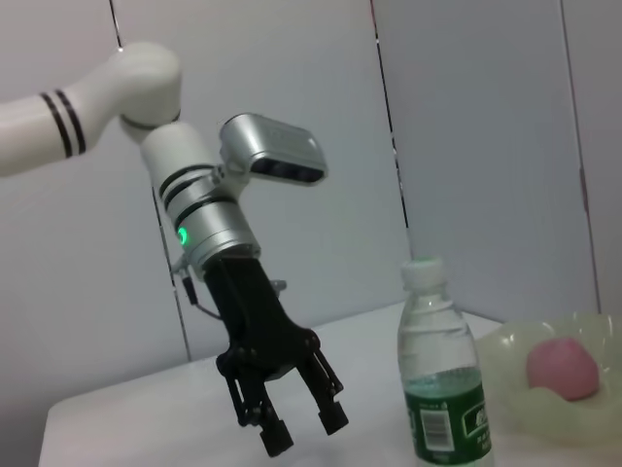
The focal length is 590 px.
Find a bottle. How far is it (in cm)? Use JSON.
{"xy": [437, 355], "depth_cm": 43.1}
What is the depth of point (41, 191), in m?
0.832
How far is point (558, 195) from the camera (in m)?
0.669
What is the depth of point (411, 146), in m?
0.941
